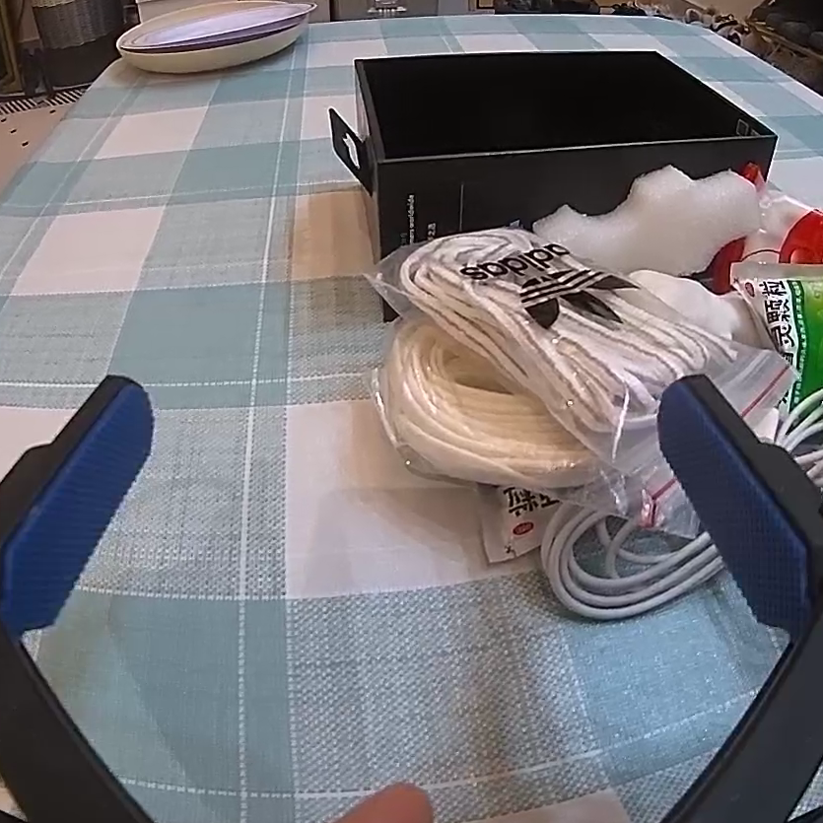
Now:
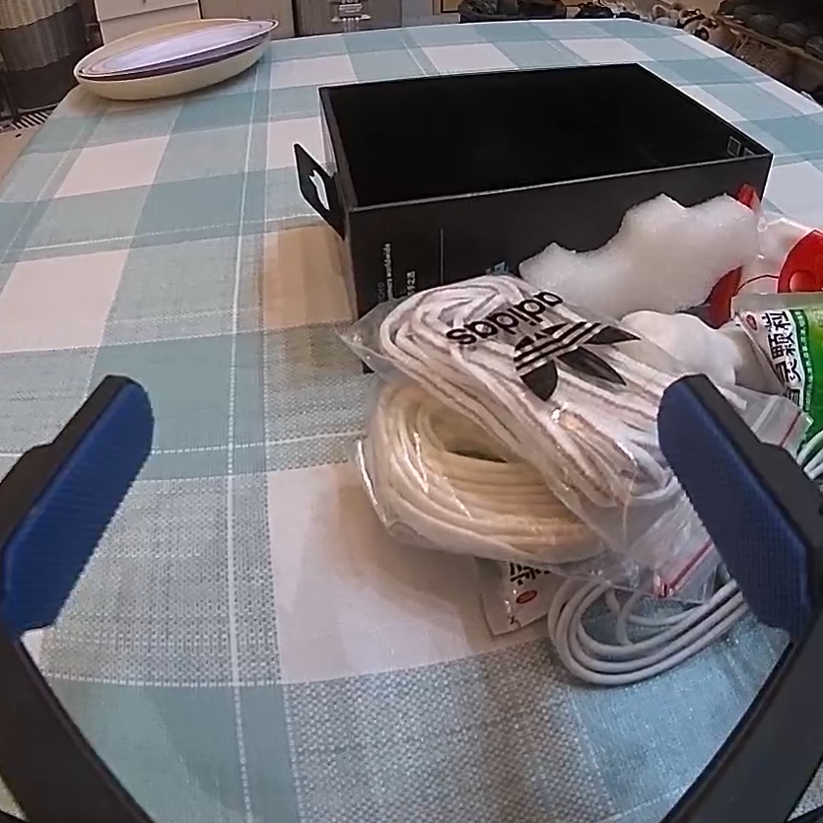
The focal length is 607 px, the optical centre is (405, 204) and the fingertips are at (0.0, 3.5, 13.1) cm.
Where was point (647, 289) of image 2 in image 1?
[652, 252]
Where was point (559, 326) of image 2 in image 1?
[564, 273]
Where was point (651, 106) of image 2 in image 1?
[667, 90]
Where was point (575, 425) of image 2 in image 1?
[572, 351]
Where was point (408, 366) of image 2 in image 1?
[424, 302]
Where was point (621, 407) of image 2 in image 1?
[616, 341]
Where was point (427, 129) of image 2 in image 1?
[454, 102]
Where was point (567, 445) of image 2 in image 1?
[564, 370]
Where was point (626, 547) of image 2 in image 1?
[617, 469]
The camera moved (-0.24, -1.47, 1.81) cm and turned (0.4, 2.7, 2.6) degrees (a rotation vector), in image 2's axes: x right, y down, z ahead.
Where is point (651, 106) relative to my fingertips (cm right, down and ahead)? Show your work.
Match in image 1: (667, 90)
Lens distortion: too large to triangulate
Depth ≈ 30.5 cm
Right of the camera ≈ 13.2 cm
Down from the camera ≈ -5.3 cm
Offset = (right, down, depth) − fingertips = (13.2, -5.3, 30.5) − (0.0, 3.5, 13.1) = (13.2, -8.8, 17.4) cm
Between the fingers? no
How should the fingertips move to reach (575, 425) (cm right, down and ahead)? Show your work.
Match in image 1: (572, 351)
Lens distortion: too large to triangulate
Depth ≈ 13.3 cm
Right of the camera ≈ 4.0 cm
Down from the camera ≈ 5.2 cm
Offset = (right, down, depth) − fingertips = (4.0, 5.2, 13.3) − (0.0, 3.5, 13.1) = (4.0, 1.7, 0.2) cm
Between the fingers? maybe
